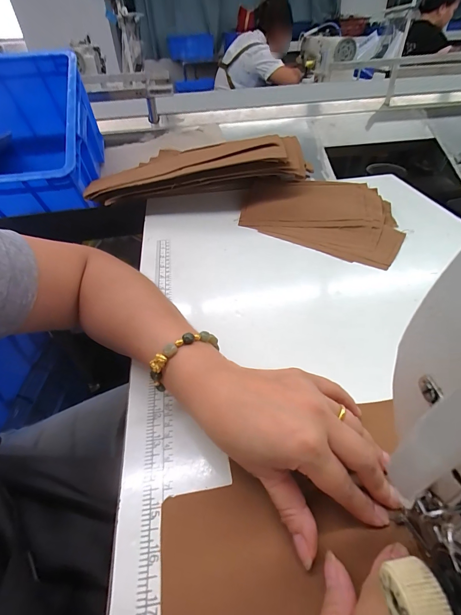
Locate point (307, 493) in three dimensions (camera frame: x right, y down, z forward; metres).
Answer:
(0.056, 0.135, 0.215)

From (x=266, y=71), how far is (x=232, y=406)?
1.882m

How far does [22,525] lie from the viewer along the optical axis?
0.328 metres

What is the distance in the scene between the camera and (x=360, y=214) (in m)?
0.489

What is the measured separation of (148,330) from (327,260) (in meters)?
0.286

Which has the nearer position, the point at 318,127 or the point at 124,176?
the point at 124,176

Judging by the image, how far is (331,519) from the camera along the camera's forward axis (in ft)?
0.682

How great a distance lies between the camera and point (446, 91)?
0.985 meters

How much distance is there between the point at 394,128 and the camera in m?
0.879

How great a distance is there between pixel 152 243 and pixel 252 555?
1.366 feet

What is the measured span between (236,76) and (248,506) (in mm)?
2002

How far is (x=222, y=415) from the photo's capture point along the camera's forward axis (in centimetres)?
20.8

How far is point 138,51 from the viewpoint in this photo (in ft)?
4.596

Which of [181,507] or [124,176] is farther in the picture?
[124,176]

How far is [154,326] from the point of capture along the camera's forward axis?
0.274 metres

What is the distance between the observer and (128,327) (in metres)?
0.272

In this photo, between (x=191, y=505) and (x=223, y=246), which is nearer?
(x=191, y=505)

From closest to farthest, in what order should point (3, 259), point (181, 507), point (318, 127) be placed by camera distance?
point (181, 507) < point (3, 259) < point (318, 127)

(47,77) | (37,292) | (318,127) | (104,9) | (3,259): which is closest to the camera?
(3,259)

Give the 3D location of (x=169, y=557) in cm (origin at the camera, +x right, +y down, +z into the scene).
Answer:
(-4.1, 16.8, 19.8)

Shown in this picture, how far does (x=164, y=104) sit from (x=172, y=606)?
1356 millimetres

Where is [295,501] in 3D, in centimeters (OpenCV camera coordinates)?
(4.4, 13.2, 20.3)

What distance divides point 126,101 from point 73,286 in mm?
771
